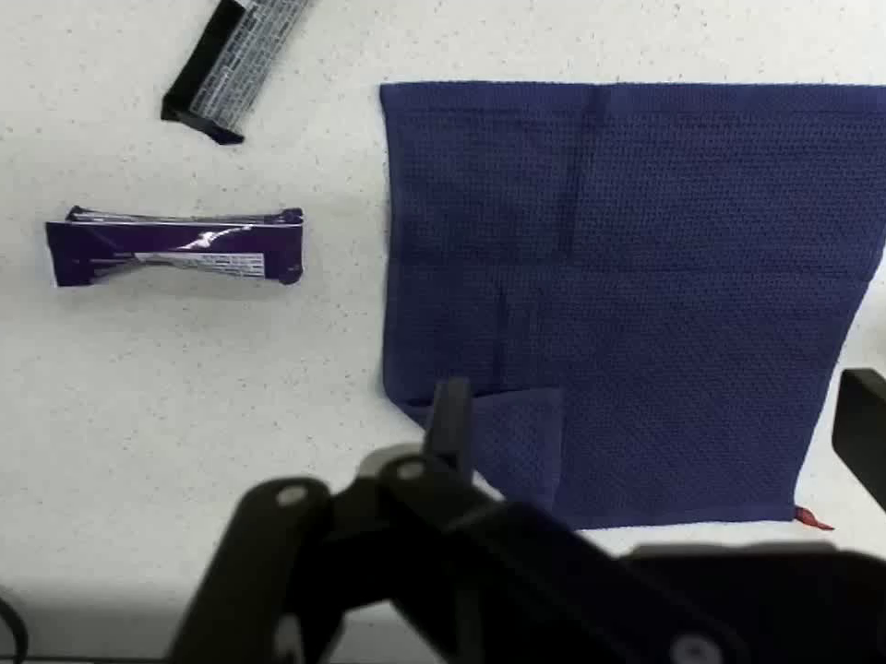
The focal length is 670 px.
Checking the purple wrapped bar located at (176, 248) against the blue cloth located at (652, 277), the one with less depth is the purple wrapped bar.
